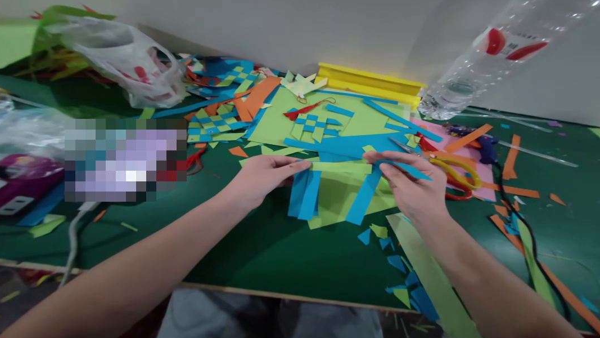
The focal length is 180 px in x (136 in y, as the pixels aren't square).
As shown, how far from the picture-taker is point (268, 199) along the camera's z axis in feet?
0.896

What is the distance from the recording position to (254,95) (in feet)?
1.311

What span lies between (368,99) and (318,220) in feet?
1.195

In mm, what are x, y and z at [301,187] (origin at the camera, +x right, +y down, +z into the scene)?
(3, 35, 250)

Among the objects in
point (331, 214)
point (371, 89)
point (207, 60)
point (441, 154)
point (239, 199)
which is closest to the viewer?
point (239, 199)

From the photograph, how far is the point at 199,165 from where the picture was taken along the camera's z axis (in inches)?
12.31

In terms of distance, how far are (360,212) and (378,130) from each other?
0.247 metres

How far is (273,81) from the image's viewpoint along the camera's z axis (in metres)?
0.431

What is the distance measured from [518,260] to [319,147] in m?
0.386

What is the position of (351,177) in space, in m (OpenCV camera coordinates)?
(0.090, 0.020, 0.291)

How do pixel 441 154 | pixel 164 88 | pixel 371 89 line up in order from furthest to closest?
1. pixel 371 89
2. pixel 164 88
3. pixel 441 154

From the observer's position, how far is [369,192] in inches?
8.44

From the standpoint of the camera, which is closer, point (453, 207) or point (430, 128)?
point (453, 207)

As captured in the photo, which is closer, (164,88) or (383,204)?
(383,204)

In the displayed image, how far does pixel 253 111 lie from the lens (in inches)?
14.87

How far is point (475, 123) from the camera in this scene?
39.0cm

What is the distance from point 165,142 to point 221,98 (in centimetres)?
16.9

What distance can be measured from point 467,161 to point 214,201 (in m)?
0.451

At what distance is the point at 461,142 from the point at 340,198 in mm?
336

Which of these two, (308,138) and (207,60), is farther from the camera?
(207,60)

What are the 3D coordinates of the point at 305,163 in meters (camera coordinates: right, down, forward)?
(0.009, -0.009, 0.246)

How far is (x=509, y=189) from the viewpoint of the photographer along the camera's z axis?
282 mm

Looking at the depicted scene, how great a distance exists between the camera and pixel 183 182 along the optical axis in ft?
1.018
